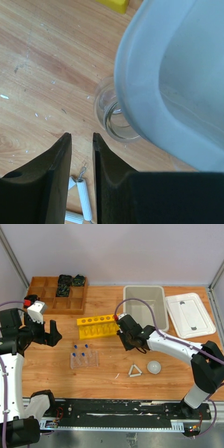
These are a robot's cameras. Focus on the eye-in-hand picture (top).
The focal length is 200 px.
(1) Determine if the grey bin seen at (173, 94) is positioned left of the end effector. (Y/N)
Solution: N
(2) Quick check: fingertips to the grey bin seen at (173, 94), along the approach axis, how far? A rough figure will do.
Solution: approx. 7 cm
